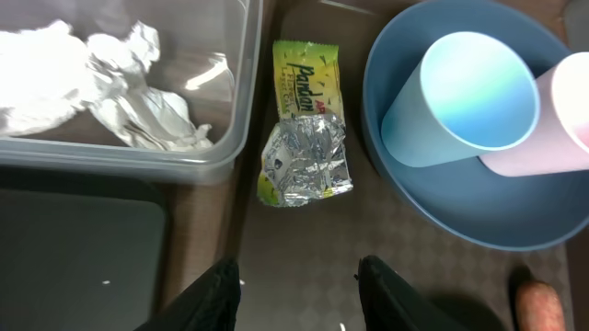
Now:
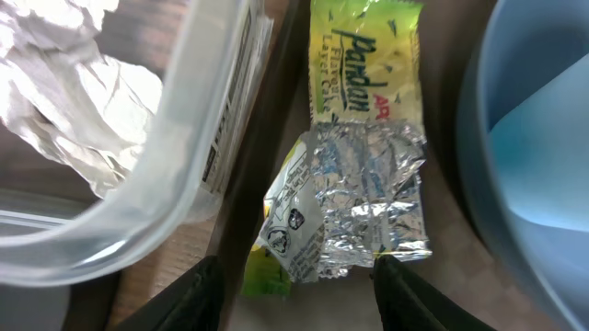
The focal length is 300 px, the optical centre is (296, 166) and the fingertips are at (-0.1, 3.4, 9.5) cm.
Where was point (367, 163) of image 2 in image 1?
[314, 141]
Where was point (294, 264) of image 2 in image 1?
[279, 185]
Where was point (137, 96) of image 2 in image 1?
[174, 110]
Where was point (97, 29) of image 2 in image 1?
[146, 73]
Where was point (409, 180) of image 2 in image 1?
[338, 148]
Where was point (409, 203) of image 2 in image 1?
[340, 161]
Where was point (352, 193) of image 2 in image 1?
[307, 159]
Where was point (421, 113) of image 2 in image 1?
[342, 110]
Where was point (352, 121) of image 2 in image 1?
[304, 117]
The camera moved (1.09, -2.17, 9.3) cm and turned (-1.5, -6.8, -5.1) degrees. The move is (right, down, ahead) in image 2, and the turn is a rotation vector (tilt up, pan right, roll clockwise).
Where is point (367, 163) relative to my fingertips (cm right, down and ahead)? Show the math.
Match in image 1: (314, 141)
Lens distortion: small
Corrected for the turn = (314, 141) rotated by (1.5, 6.8, 5.1) degrees = (353, 136)
Parallax in y = 136 - 163 = -27 px
Pixels from centre = 136 - 166 = -30 px
Depth = (focal length * move down - pixels from centre * move ahead) / parallax = (300 * (-2.17) - (-30) * 9.3) / (-27) = (-651 - (-279)) / (-27) = -372 / (-27) = 13.8 cm
Right of the camera = (x - centre x) * depth / focal length = (367 - 296) * 13.8 / 300 = 3.3 cm
Down from the camera = (y - centre y) * depth / focal length = (163 - 166) * 13.8 / 300 = -0.1 cm
Offset = (right, down, depth) - fingertips = (3.3, -0.1, 13.8) - (-0.1, 3.4, 9.5) = (3.4, -3.5, 4.3) cm
Is that point where the fingertips would close? no
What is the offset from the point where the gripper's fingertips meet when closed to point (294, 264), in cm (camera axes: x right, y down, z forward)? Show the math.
Match in image 1: (279, 185)
Lens distortion: small
Corrected for the turn = (279, 185) rotated by (1.5, 6.8, 5.1) degrees = (313, 177)
Parallax in y = 177 - 264 = -87 px
Pixels from centre = 177 - 166 = 11 px
Depth = (focal length * move down - pixels from centre * move ahead) / parallax = (300 * (-2.17) - 11 * 9.3) / (-87) = (-651 - 102.3) / (-87) = -753.3 / (-87) = 8.7 cm
Right of the camera = (x - centre x) * depth / focal length = (294 - 296) * 8.7 / 300 = -0.1 cm
Down from the camera = (y - centre y) * depth / focal length = (264 - 166) * 8.7 / 300 = 2.8 cm
Offset = (right, down, depth) - fingertips = (-0.1, 2.8, 8.7) - (-0.1, 3.4, 9.5) = (0.0, -0.6, -0.8) cm
Is that point where the fingertips would close? yes
